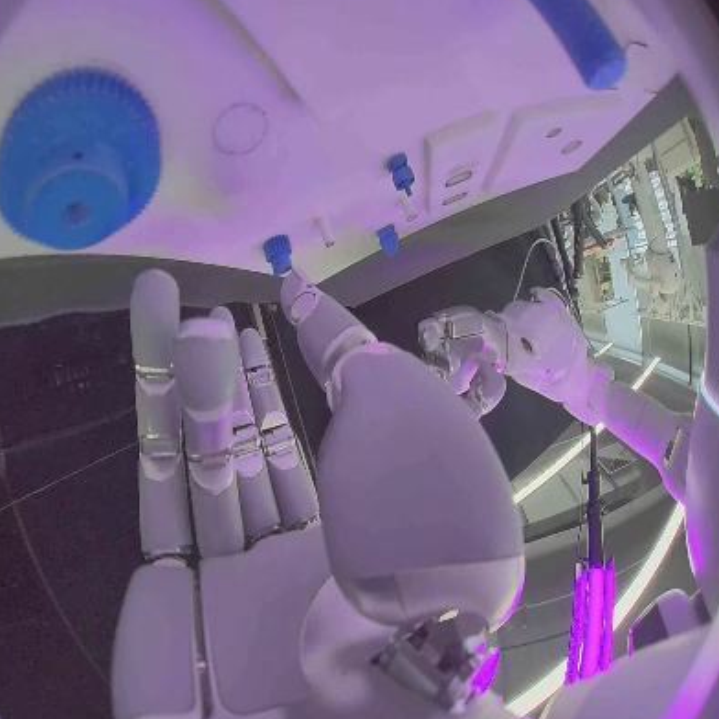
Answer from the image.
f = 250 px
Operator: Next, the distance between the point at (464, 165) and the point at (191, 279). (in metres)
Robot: 0.230 m
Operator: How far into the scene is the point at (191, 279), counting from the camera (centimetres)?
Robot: 17.0 cm
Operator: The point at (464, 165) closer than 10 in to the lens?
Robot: Yep
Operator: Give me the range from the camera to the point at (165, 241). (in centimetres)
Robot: 11.1 cm
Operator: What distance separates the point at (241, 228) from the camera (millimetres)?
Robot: 144 mm
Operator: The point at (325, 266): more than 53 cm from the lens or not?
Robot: Nope
